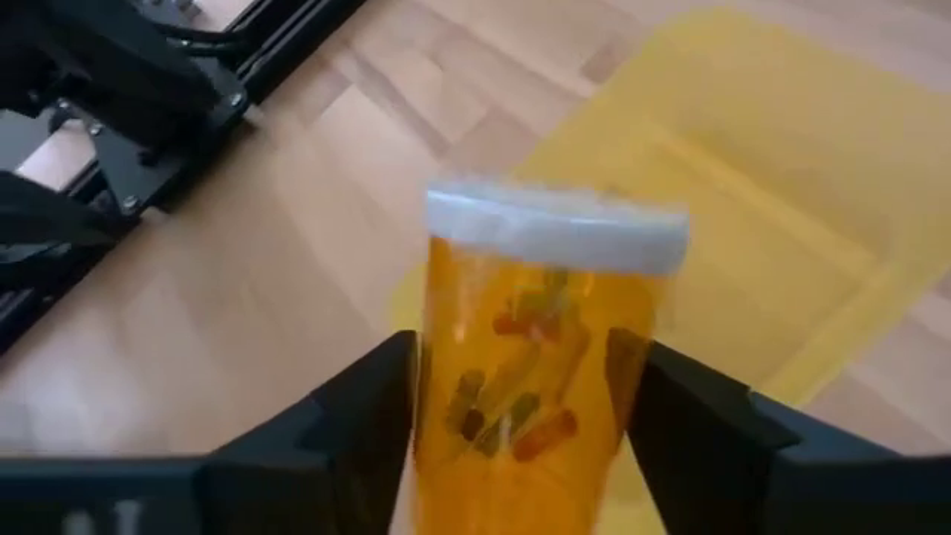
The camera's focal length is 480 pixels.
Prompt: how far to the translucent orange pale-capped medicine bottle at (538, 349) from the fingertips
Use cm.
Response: 3

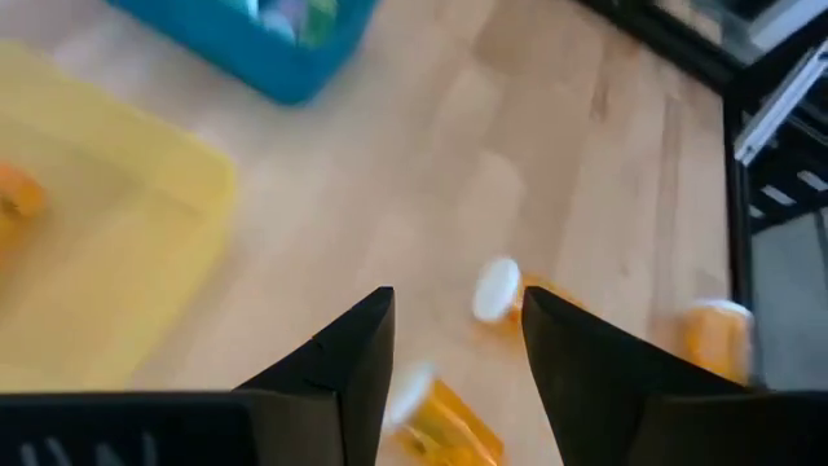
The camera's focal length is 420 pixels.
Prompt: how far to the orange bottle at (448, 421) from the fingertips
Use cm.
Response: 17

